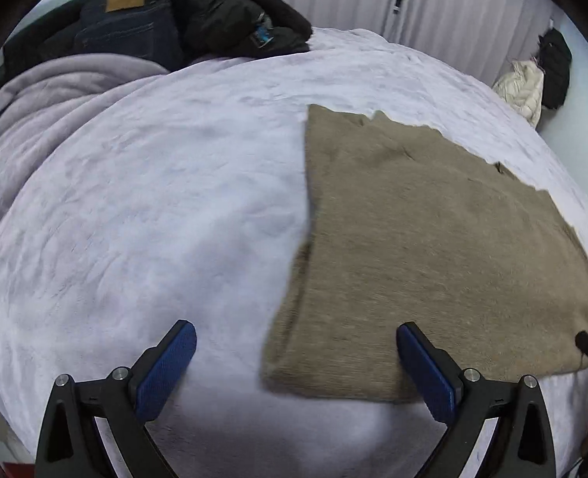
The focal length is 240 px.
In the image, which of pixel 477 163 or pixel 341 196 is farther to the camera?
pixel 477 163

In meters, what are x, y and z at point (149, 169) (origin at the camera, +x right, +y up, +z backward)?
(-0.119, 0.059, -0.167)

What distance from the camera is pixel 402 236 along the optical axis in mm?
129

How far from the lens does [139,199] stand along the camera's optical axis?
0.147 metres

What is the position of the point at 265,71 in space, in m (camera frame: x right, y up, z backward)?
(-0.050, 0.300, -0.351)

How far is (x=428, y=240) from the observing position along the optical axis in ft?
0.425

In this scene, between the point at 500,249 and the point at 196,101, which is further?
the point at 196,101

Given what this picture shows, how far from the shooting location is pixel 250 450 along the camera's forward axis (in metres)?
0.070

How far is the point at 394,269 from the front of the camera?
0.118 metres

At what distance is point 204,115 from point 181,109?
0.043m

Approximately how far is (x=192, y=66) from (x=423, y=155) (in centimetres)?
45.6

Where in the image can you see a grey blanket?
[44, 104]

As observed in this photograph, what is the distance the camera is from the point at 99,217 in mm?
134

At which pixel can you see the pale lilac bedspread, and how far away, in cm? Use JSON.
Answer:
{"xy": [156, 221], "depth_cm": 13.6}

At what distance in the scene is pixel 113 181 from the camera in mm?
157

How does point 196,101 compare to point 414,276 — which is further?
point 196,101

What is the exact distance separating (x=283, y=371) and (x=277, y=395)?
1.2 centimetres

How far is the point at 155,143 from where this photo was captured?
191 mm

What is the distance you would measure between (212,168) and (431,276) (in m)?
0.167

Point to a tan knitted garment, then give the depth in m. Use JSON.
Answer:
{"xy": [417, 252], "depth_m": 0.124}
